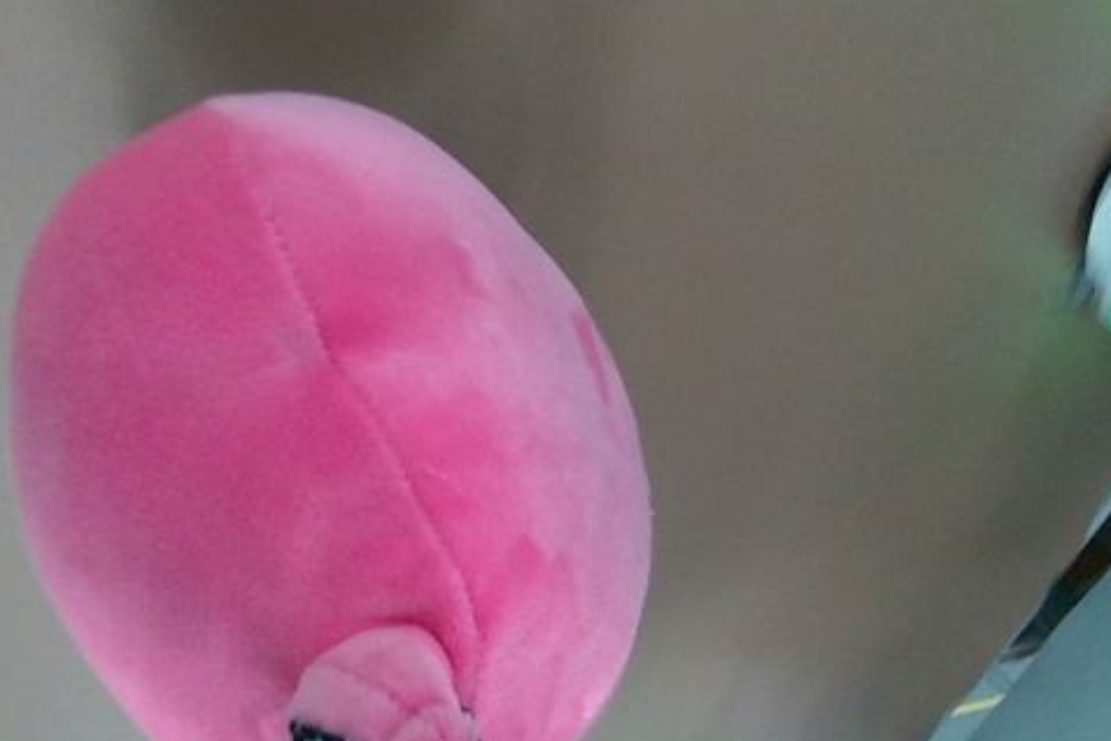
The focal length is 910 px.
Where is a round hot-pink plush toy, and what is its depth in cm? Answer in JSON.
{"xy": [324, 432], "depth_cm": 14.0}
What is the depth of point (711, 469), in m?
0.601
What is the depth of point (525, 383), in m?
0.153
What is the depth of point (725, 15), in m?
0.395
